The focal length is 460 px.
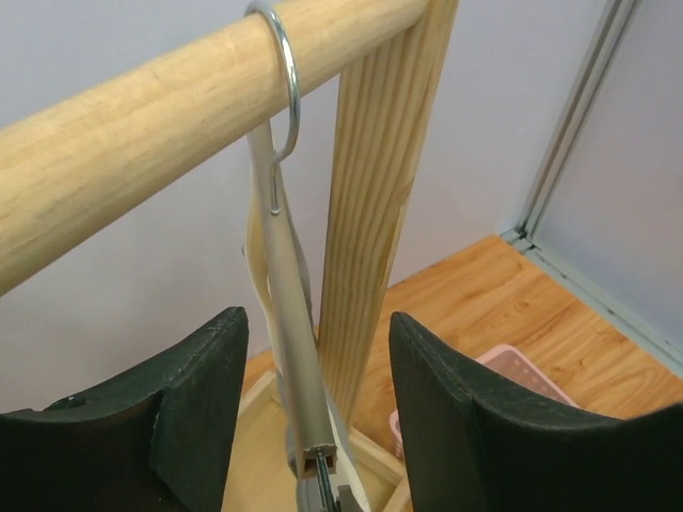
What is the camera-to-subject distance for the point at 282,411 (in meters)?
0.64

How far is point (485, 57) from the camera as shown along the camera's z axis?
0.58m

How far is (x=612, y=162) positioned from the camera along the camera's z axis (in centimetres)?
75.9

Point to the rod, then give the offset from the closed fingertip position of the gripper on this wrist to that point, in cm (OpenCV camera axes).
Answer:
(98,149), offset (-4.0, -4.2, -5.7)

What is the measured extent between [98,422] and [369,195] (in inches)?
8.95

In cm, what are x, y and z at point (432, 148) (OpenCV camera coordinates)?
(12.3, -14.5, 63.5)

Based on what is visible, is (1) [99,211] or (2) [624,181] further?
(2) [624,181]

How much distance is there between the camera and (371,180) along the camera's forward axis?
0.861ft

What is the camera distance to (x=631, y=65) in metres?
0.68

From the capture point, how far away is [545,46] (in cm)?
63.5

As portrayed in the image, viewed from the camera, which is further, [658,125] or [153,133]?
[658,125]

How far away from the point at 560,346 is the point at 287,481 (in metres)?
0.46

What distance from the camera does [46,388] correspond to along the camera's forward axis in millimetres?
501

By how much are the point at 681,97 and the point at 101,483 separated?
80.1 cm

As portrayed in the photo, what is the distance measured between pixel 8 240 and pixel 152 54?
32.7 cm

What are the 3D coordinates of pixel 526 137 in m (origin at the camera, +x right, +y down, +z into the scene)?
(0.295, -0.191, 0.757)

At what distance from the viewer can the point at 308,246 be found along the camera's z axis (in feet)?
2.01

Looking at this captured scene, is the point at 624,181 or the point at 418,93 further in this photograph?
the point at 624,181
